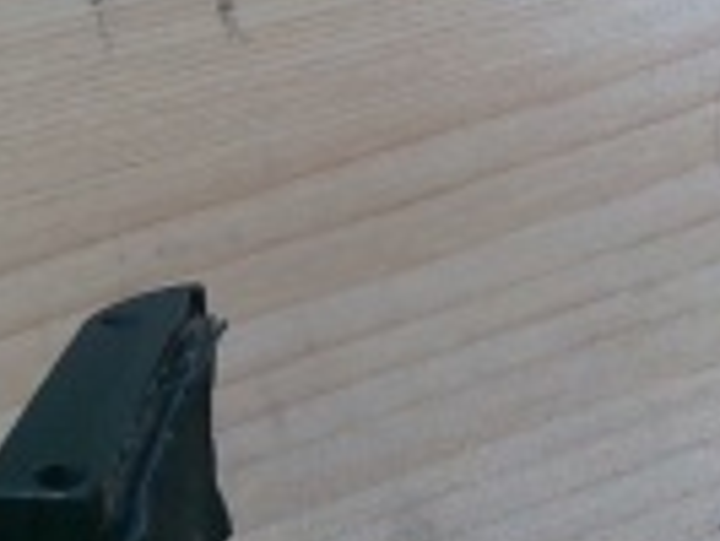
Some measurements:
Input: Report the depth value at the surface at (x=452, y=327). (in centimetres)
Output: It's about 16.3 centimetres away.
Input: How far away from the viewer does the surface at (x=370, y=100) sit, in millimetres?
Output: The camera is 190 millimetres from the surface at (x=370, y=100).
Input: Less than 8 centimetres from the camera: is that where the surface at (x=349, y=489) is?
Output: Nope.
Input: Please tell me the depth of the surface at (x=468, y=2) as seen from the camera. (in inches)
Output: I'd estimate 7.9 inches.
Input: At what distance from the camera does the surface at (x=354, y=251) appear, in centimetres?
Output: Around 17.2 centimetres.
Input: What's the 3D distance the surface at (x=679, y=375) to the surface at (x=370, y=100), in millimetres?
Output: Straight line: 67 millimetres.
